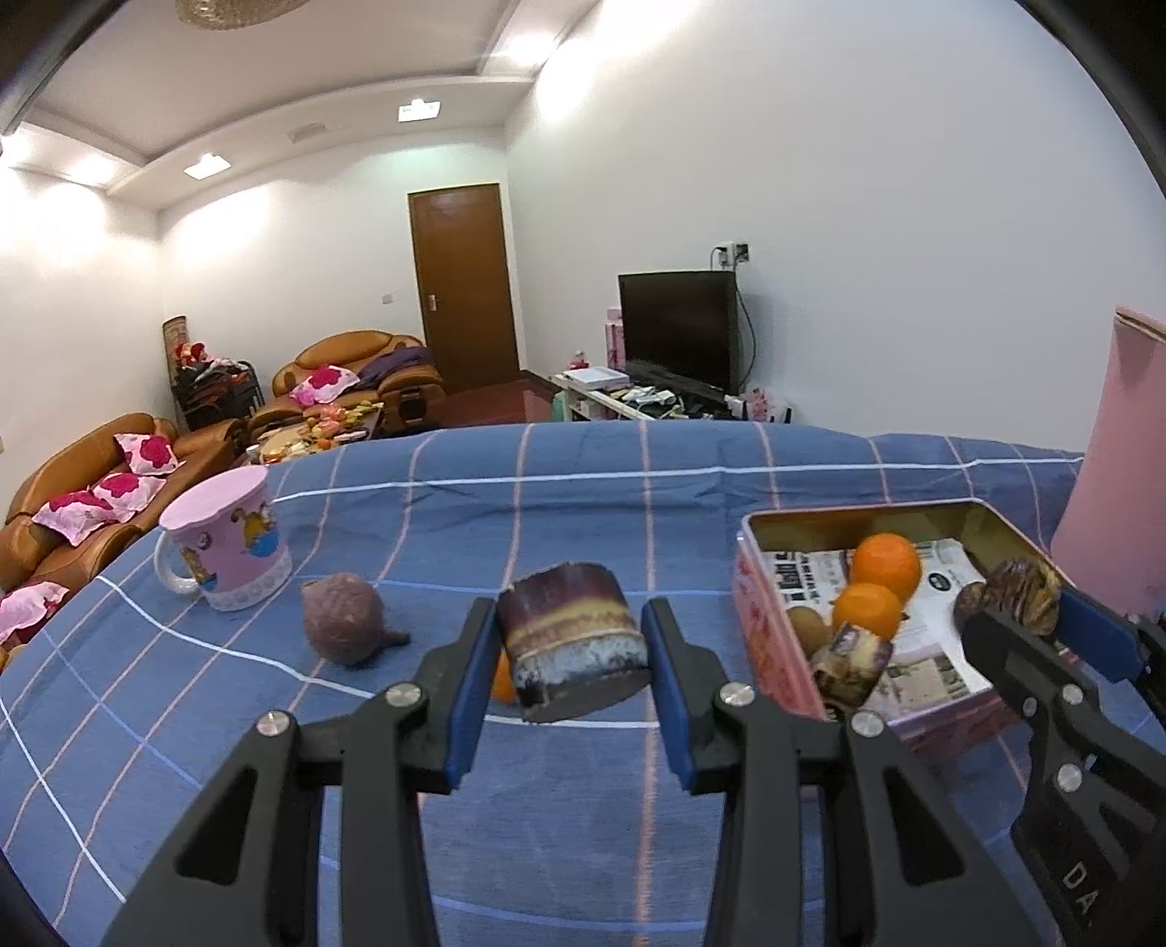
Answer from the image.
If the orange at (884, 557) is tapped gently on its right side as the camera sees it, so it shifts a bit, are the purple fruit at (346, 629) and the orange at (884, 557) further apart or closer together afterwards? closer together
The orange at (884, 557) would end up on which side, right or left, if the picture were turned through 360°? right
